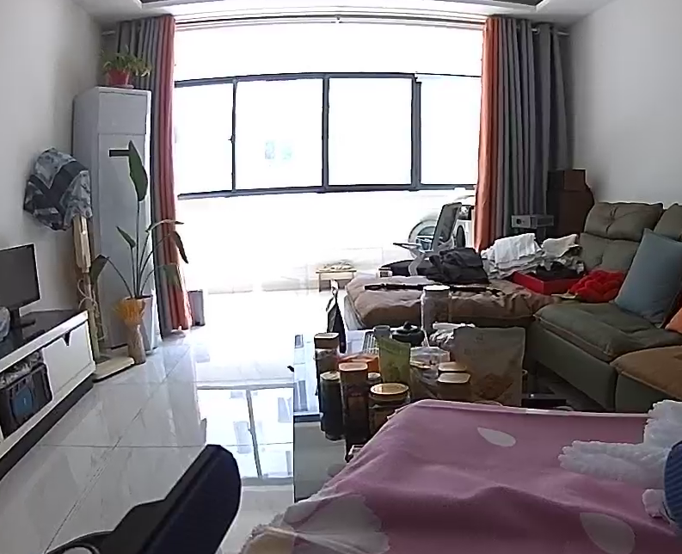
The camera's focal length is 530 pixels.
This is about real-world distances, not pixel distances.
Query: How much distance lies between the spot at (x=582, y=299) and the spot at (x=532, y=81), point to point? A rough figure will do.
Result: They're about 205 cm apart.
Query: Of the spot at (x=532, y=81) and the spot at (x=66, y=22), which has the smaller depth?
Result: The spot at (x=66, y=22) sits closer.
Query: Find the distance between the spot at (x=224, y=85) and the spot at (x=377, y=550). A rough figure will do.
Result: That's roughly 498 cm.
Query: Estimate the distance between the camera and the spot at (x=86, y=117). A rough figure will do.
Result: Around 316 cm.
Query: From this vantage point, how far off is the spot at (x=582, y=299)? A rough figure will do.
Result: Approximately 241 cm.
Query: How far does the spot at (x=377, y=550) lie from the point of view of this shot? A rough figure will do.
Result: Maybe 29 cm.
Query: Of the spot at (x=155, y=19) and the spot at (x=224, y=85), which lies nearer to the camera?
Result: The spot at (x=155, y=19) is in front.
